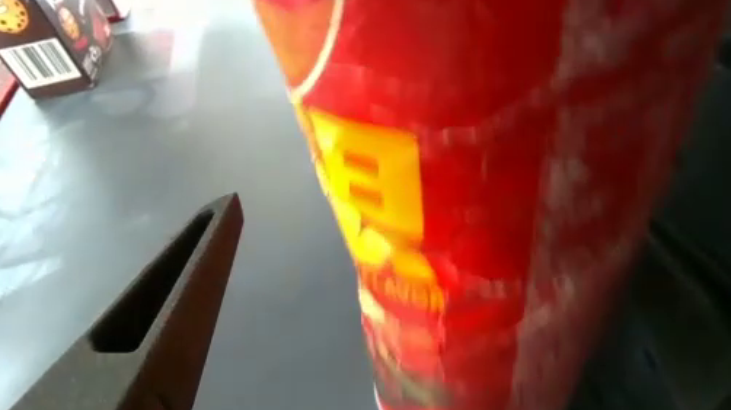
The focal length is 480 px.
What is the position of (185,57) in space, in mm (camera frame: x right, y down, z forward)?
(-140, -116, 385)

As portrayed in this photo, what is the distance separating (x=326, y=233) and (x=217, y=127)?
4.84 inches

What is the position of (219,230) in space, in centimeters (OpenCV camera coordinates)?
(-3.2, 0.6, 10.8)

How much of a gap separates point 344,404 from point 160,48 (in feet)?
1.104

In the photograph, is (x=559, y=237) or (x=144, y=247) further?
(x=144, y=247)

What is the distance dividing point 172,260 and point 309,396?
11.8 centimetres

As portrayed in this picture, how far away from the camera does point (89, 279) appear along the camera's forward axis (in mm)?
247

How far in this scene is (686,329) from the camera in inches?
3.33

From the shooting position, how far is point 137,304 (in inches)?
3.47

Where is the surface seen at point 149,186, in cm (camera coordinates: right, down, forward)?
(-12.6, -1.0, 28.7)

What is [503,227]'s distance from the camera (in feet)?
0.230

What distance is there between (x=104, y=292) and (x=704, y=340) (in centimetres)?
24.9

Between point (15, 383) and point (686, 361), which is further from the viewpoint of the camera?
point (15, 383)

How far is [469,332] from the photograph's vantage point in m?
0.090

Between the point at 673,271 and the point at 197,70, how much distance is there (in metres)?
0.355

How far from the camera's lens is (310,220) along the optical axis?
254 millimetres

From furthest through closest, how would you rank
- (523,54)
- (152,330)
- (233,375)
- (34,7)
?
(34,7)
(233,375)
(152,330)
(523,54)

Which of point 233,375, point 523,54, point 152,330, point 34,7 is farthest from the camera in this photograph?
point 34,7

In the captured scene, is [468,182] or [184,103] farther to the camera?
[184,103]

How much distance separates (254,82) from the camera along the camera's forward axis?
13.74 inches

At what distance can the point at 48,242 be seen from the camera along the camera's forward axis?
0.266m

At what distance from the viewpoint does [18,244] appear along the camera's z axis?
0.268m
